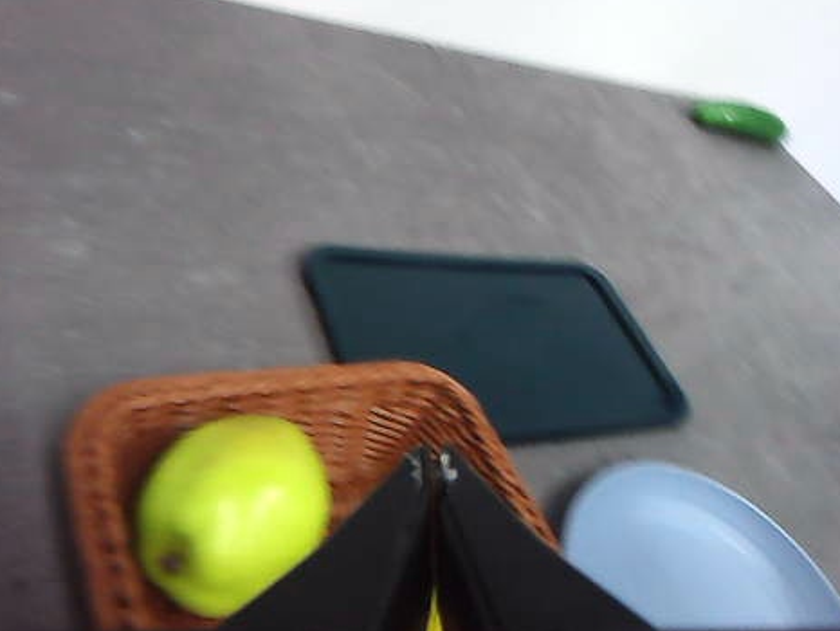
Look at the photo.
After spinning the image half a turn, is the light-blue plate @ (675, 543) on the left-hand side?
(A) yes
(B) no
A
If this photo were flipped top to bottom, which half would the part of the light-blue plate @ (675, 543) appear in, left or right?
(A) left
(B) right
B
